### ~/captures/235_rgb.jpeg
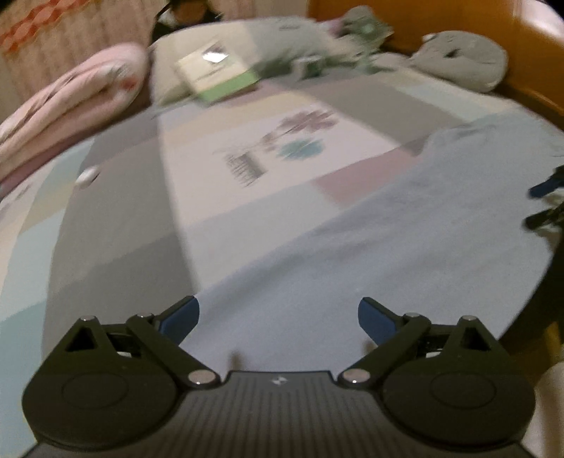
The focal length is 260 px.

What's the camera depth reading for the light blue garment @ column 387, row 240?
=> 24.8 centimeters, roughly.
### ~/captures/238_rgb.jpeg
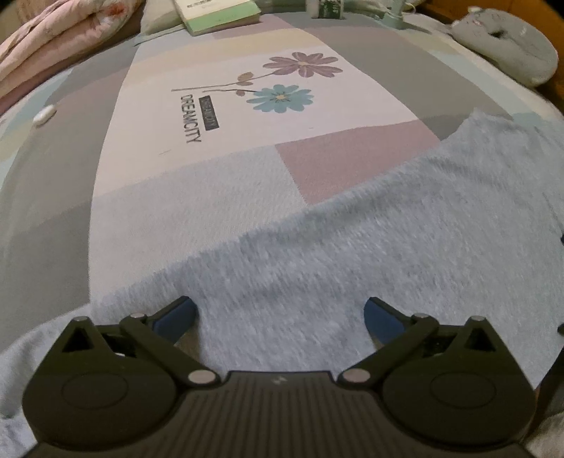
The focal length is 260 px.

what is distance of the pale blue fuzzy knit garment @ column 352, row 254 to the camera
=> Estimated at 16.0 centimeters.
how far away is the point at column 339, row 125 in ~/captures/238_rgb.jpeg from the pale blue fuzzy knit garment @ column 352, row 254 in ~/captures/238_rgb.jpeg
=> Somewhere around 14.6 centimeters.
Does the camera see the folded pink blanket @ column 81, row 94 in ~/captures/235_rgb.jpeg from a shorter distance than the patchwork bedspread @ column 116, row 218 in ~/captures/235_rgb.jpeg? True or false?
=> false
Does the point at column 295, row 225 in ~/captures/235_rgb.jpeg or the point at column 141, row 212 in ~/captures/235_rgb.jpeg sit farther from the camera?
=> I'd go with the point at column 141, row 212 in ~/captures/235_rgb.jpeg.
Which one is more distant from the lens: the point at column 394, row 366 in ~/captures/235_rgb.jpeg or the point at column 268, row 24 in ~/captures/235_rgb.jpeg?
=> The point at column 268, row 24 in ~/captures/235_rgb.jpeg is more distant.
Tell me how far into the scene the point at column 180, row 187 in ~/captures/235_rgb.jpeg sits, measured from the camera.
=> Looks like 36.8 centimeters.
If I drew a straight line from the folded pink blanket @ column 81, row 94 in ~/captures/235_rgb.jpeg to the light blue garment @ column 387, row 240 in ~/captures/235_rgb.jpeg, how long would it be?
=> The distance is about 96.6 centimeters.
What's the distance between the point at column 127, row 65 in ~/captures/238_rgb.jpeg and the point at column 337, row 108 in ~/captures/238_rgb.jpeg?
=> Approximately 43.9 centimeters.
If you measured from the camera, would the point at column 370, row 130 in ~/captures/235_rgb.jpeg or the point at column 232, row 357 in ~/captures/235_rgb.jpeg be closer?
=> The point at column 232, row 357 in ~/captures/235_rgb.jpeg is the nearer one.
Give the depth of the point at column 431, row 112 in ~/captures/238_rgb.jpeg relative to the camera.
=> About 25.6 centimeters from the camera.
